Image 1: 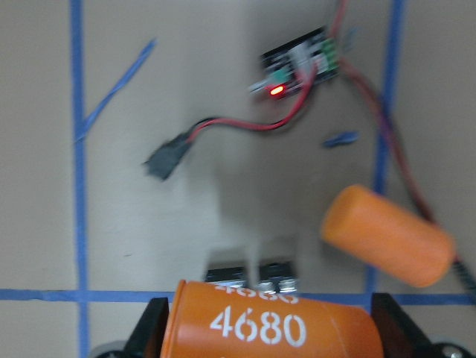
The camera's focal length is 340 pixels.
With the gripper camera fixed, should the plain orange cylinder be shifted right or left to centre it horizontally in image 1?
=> Left
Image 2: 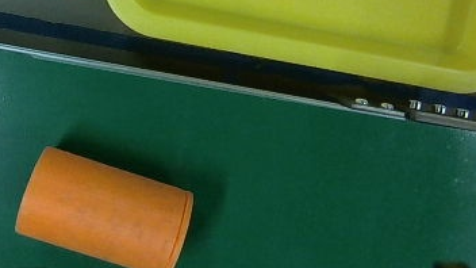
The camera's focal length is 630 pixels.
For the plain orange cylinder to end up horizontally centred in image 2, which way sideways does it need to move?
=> Right
